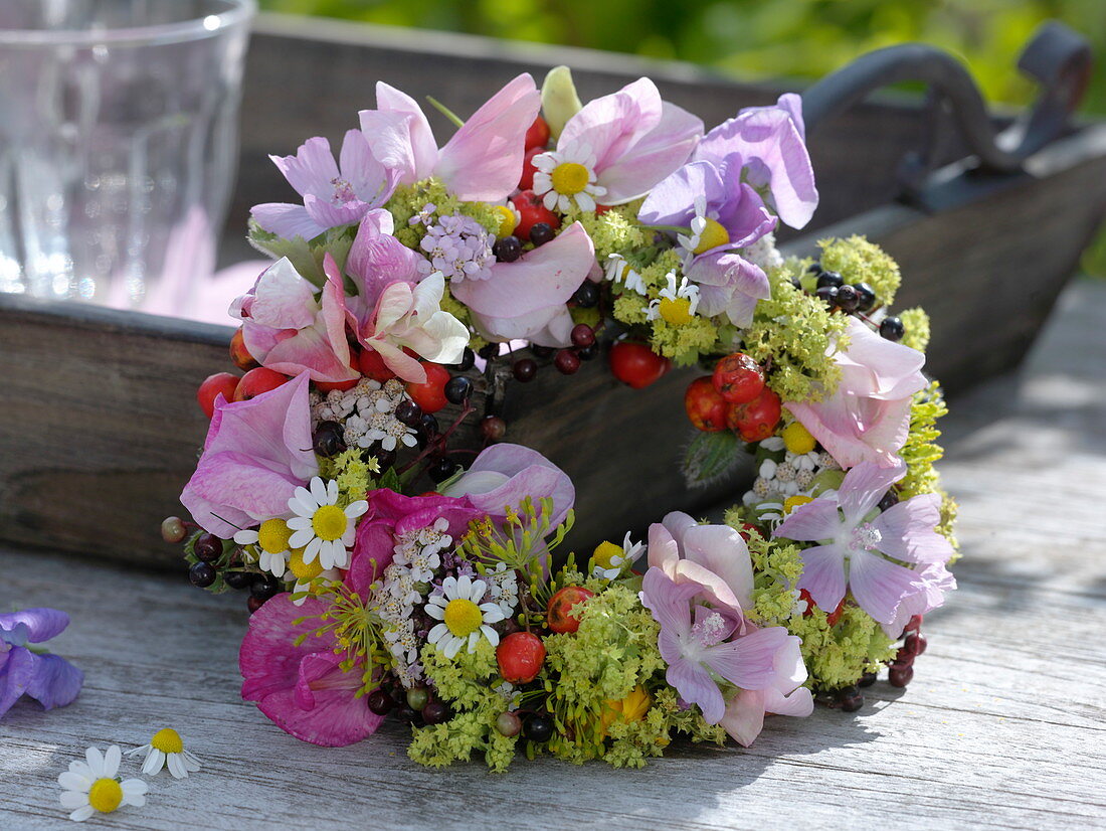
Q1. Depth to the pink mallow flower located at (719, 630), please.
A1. About 0.497 m

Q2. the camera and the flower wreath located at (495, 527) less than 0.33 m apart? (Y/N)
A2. N

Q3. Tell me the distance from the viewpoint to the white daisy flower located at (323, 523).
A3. About 0.486 m

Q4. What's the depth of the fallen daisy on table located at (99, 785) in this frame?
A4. About 0.477 m

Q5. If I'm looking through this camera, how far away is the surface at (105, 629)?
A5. About 0.585 m

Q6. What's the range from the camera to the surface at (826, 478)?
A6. About 0.538 m

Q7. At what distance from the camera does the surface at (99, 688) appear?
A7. About 0.546 m

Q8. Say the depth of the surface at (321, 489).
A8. About 0.487 m

